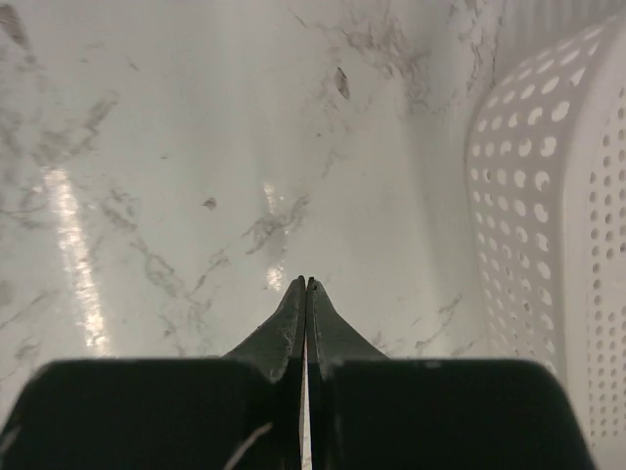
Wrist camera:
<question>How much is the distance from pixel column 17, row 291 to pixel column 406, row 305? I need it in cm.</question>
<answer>Approximately 18.8 centimetres</answer>
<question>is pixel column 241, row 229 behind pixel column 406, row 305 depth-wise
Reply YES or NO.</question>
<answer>NO</answer>
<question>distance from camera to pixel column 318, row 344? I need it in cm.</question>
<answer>Approximately 8.5 centimetres</answer>
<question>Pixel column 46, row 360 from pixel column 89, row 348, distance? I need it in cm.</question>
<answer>Approximately 1.9 centimetres</answer>
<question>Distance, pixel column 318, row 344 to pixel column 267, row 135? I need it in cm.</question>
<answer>Approximately 11.3 centimetres</answer>
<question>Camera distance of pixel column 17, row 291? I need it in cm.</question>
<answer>Approximately 16.3 centimetres</answer>
